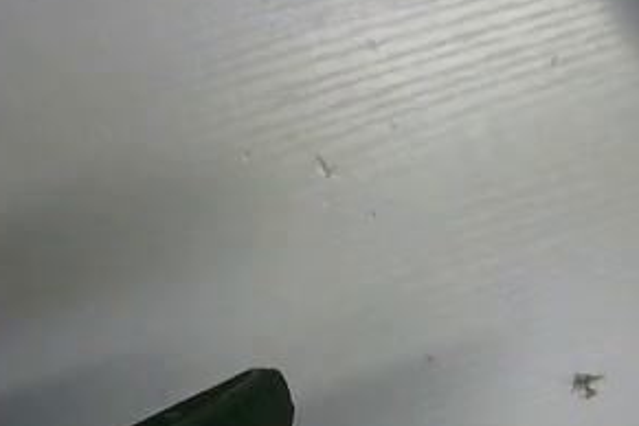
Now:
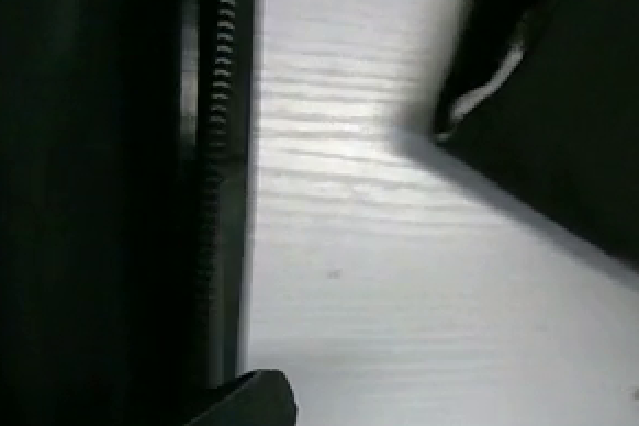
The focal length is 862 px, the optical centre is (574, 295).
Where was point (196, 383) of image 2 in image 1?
moved
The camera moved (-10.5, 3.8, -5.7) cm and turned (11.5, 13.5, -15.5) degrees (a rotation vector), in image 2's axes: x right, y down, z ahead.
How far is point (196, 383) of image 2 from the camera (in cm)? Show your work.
In image 1: it moved, so can't triangulate
Depth ≈ 13.9 cm
